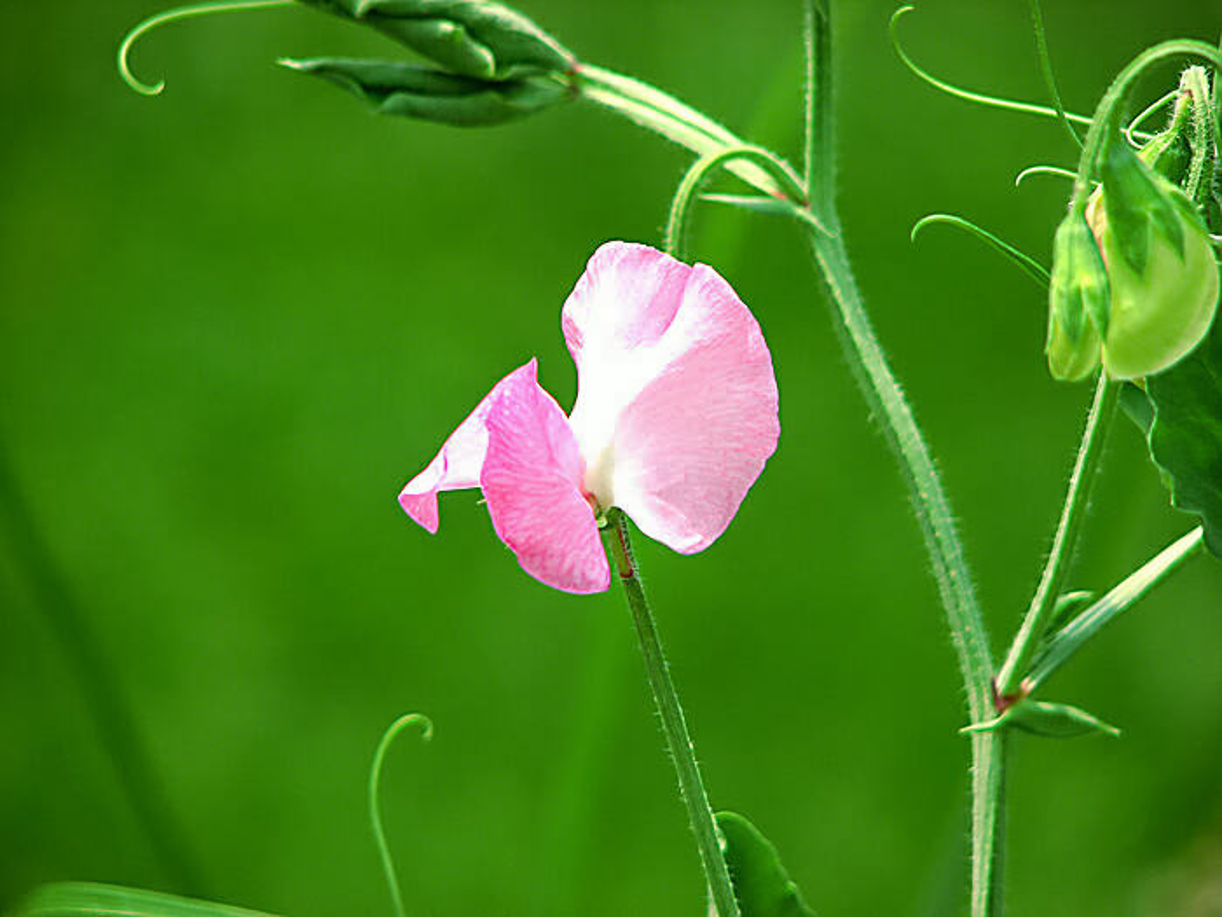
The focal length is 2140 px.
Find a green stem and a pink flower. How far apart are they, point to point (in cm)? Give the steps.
Green stem: at (912, 475), depth: about 24.4 cm
Pink flower: at (622, 421), depth: about 21.2 cm
Offset in the image plane: about 3.4 cm
Depth offset = 24.4 - 21.2 = 3.2 cm
Distance = sqrt(offset in the image plane^2 + depth offset^2) = sqrt(3.4^2 + 3.2^2) = 4.7 cm
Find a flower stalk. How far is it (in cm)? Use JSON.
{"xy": [1060, 540], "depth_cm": 22.7}
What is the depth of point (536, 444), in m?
0.20
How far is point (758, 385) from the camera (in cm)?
20.9
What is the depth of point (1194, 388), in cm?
22.5
